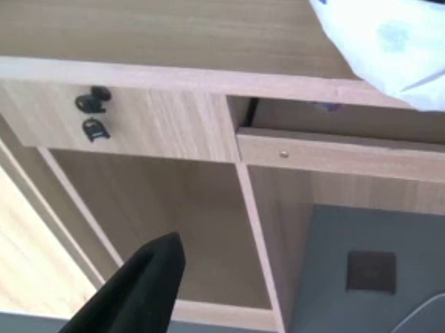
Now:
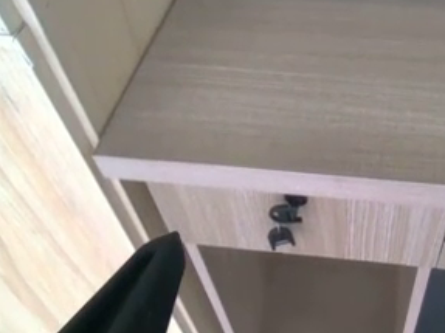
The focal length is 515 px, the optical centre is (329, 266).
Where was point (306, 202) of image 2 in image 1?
[110, 95]
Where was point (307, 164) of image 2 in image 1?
[93, 55]
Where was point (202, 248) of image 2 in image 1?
[54, 152]
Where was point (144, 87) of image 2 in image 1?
out of view
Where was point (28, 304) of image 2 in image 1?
out of view
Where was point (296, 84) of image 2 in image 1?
out of view
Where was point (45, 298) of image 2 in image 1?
out of view
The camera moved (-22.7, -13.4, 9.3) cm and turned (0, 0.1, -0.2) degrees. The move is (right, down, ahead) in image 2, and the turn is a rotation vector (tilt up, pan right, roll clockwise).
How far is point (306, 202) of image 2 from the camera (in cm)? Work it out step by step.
Same point in image 1: (110, 95)
Lens distortion: small
Without the rotation = (110, 95) rotated by (0, -0.1, 0.2) degrees = (110, 94)
Disparity in x = 110 - 306 = -196 px
Pixels from centre = 110 - 329 = -219 px
Depth = (focal length · move right - pixels from centre · move ahead) / disparity = (515 · (-22.7) - (-219) · 9.3) / (-196) = (-11690.5 - (-2036.7)) / (-196) = -9653.8 / (-196) = 49.3 cm
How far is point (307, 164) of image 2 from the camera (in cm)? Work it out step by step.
Same point in image 1: (93, 55)
Lens distortion: small
Without the rotation = (93, 55) rotated by (0, -0.1, 0.2) degrees = (93, 54)
Disparity in x = 93 - 307 = -214 px
Pixels from centre = 93 - 329 = -236 px
Depth = (focal length · move right - pixels from centre · move ahead) / disparity = (515 · (-22.7) - (-236) · 9.3) / (-214) = (-11690.5 - (-2194.8)) / (-214) = -9495.7 / (-214) = 44.4 cm
